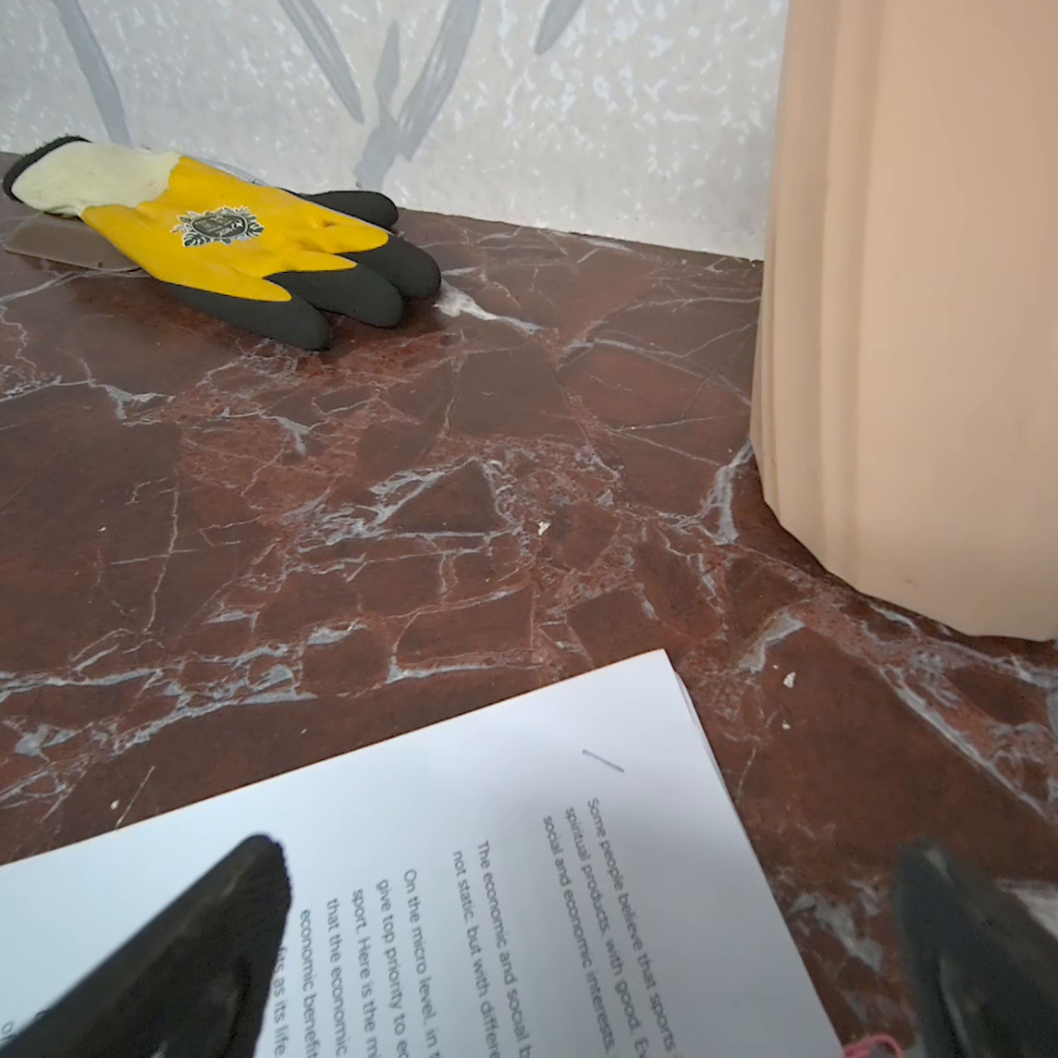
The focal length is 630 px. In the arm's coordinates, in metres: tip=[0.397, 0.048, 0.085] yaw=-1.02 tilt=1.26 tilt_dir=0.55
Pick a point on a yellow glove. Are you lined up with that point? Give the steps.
Yellow glove: pixel (265, 254)
Spot straight below the gripper: (584, 981)
Gap right in the picture ≈ -0.177 m
Gap up in the picture ≈ 0.295 m
Picture right, in the arm's axes = (cos(yaw), sin(yaw)) = (cos(-1.02), sin(-1.02)) = (0.523, -0.852)
Picture up, in the arm's axes = (-sin(yaw), cos(yaw)) = (0.852, 0.523)
Move = gap right × picture right + gap up × picture up = -0.177 × (0.523, -0.852) + 0.295 × (0.852, 0.523) = (0.159, 0.305) m
Target = tip + move = (0.397, 0.048) + (0.159, 0.305) = (0.556, 0.353) m
Length of the move = √(0.159² + 0.305²) = 0.344 m
Lined up (within 0.02 m)? 0.344 ≥ 0.02, so no
